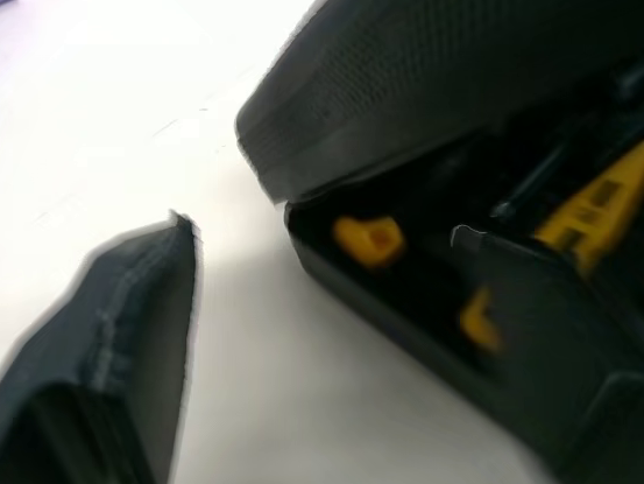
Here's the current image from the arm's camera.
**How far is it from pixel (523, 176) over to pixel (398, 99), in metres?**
0.09

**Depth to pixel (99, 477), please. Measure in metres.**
0.06

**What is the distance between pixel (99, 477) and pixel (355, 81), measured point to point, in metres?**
0.07

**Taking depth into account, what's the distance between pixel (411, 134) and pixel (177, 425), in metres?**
0.06

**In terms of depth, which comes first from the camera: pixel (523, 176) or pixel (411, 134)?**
pixel (411, 134)

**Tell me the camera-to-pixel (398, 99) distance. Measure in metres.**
0.07

